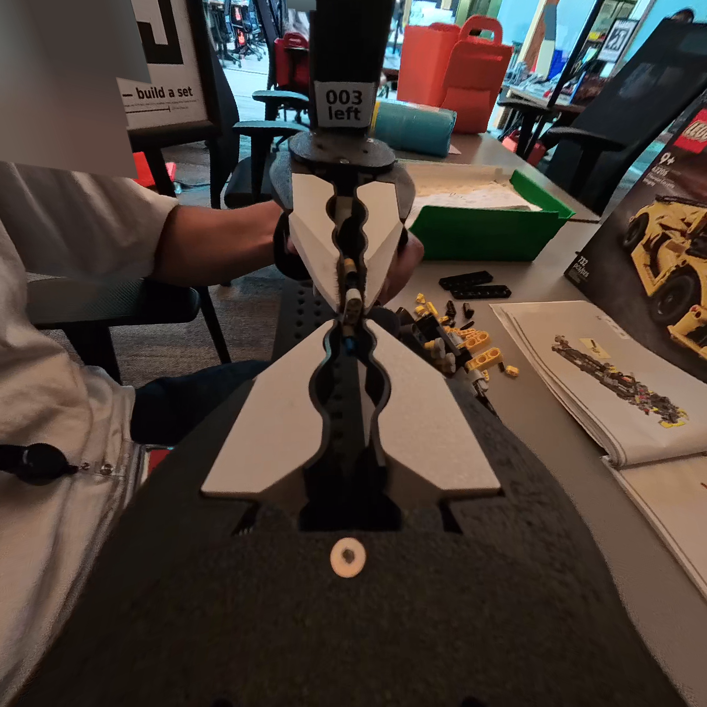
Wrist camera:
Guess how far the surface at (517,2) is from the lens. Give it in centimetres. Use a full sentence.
Measured from the camera, the surface at (517,2) is 423 cm away.
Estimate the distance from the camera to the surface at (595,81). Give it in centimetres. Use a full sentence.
From the viewpoint of this photo, the surface at (595,81) is 242 cm away.
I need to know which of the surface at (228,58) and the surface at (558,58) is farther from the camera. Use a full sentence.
Measured from the camera, the farther of the surface at (228,58) and the surface at (558,58) is the surface at (228,58).
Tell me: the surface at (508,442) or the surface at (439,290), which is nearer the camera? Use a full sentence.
Out of the surface at (508,442) and the surface at (439,290), closest to the camera is the surface at (508,442).
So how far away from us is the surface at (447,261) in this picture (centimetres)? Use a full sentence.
The photo places the surface at (447,261) at a depth of 56 cm.
